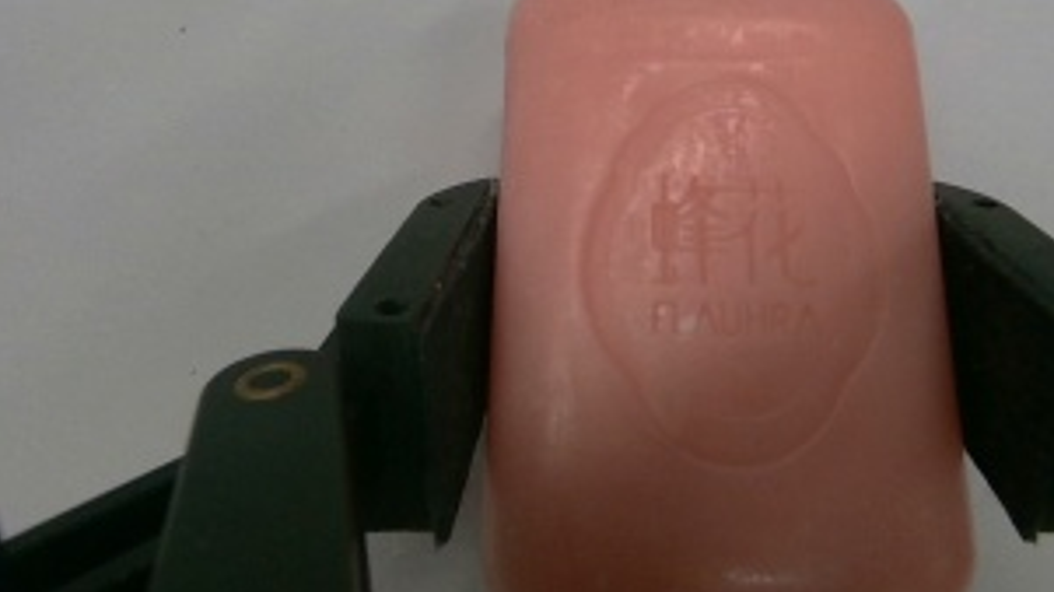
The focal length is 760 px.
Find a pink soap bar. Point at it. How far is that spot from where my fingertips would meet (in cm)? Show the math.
Where the fingertips would meet: at (688, 243), depth ~ 11.4 cm
Pink soap bar: at (730, 446), depth ~ 7.4 cm
Ahead = object depth - fingertip depth = 7.4 - 11.4 = -4.0 cm
Right of the fingertips ~ 0.1 cm
Down from the fingertips ~ 1.7 cm
Distance = sqrt(ahead**2 + right**2 + down**2) = sqrt((-4.0)**2 + 0.1**2 + 1.7**2) = 4.3 cm
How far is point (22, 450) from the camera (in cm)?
9.9
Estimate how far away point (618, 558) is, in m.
0.073
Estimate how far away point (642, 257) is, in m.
0.078
